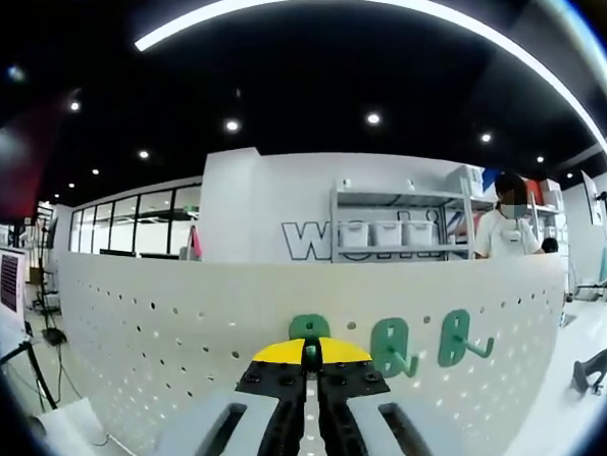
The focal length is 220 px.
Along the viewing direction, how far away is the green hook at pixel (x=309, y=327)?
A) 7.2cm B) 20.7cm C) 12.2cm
C
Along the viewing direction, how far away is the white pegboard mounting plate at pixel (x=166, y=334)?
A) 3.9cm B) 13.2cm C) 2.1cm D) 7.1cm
B
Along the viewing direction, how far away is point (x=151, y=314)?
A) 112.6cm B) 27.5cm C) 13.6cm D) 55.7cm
C
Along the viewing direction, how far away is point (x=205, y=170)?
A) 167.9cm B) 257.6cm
B
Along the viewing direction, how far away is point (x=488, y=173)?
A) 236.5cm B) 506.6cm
A
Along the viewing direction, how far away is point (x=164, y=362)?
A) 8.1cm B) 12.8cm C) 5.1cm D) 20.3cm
B
